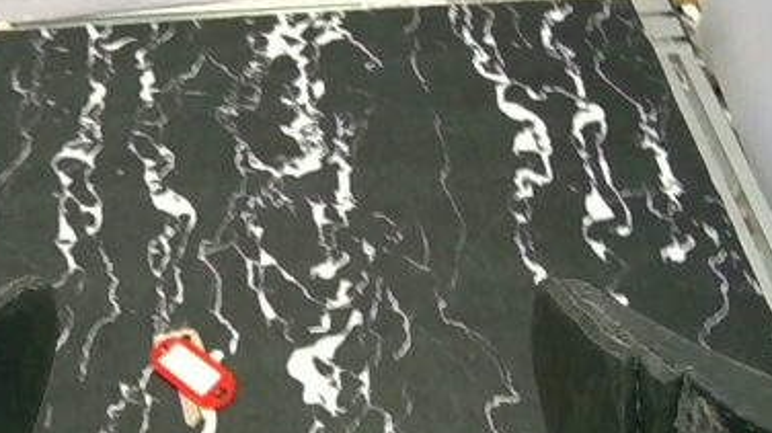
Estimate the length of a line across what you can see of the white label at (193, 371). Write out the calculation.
True size ~ 2.9 cm
Edges: (168, 351), (211, 386)
Size in the image = sqrt((211 - 168)**2 + (386 - 351)**2) = 55 px
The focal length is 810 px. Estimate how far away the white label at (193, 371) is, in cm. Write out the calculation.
Distance from the camera = focal length * true size / size in the image = 810 * 2.9 / 55 = 42.7 cm
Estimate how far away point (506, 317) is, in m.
0.416
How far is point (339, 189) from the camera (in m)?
0.475
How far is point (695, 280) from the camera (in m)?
0.427
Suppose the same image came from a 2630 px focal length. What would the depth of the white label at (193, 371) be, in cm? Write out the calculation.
Distance from the camera = focal length * true size / size in the image = 2630 * 2.9 / 55 = 138.7 cm
